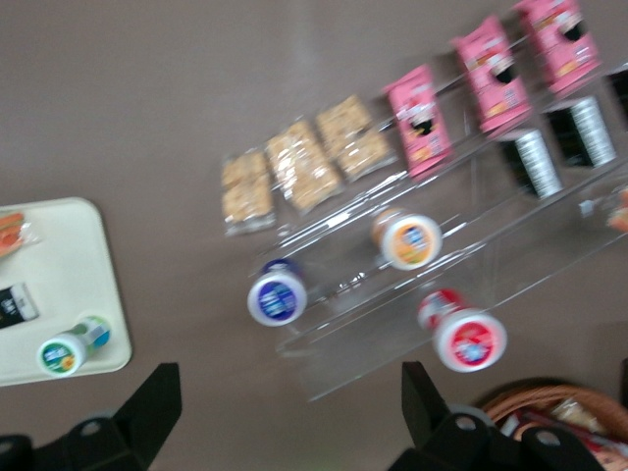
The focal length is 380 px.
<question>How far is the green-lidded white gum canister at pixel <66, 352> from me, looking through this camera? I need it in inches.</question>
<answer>19.4 in</answer>
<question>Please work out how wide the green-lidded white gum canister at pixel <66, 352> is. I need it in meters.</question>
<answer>0.048 m</answer>
